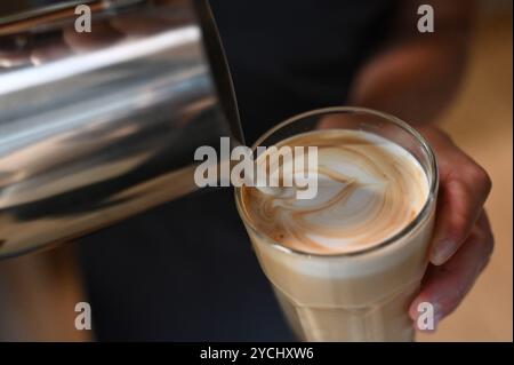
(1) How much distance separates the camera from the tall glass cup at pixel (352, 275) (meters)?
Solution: 0.466 meters, roughly.
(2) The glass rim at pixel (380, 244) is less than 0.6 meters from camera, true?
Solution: yes
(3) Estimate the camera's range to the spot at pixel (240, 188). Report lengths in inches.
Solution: Around 19.0 inches.
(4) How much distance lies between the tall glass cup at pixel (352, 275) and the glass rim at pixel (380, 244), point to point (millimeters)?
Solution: Roughly 20 millimeters in a straight line.
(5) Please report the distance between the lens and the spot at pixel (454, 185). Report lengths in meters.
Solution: 0.504 meters from the camera.
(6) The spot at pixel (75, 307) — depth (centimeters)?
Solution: The camera is 57.3 centimeters from the spot at pixel (75, 307).
